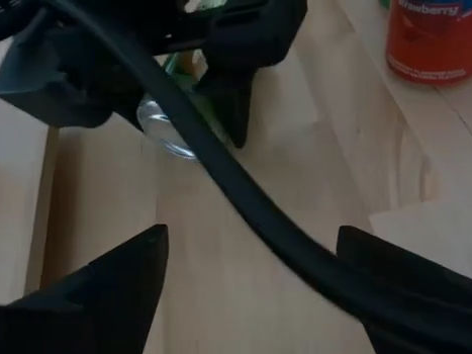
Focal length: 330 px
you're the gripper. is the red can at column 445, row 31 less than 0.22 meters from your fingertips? Yes.
